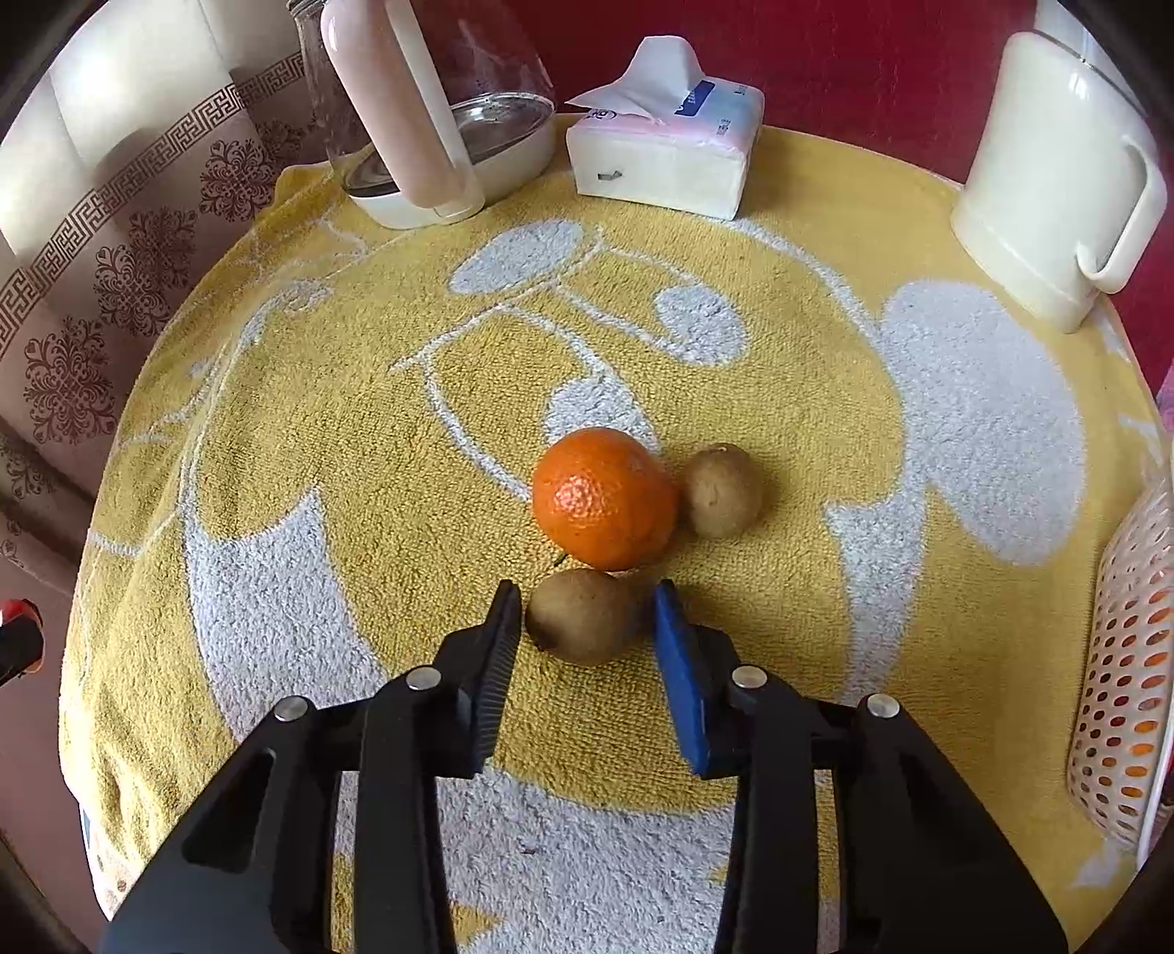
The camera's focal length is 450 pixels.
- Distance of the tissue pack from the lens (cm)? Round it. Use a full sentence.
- The distance between the lens and the tissue pack is 18 centimeters.
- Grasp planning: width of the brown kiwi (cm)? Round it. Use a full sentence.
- A gripper closing on the brown kiwi needs an opening of about 3 centimeters.
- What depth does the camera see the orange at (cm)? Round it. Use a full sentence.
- The z-distance from the camera to the orange is 11 centimeters.
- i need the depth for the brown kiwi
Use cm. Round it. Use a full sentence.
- In this image, the depth of the brown kiwi is roughly 11 centimeters.
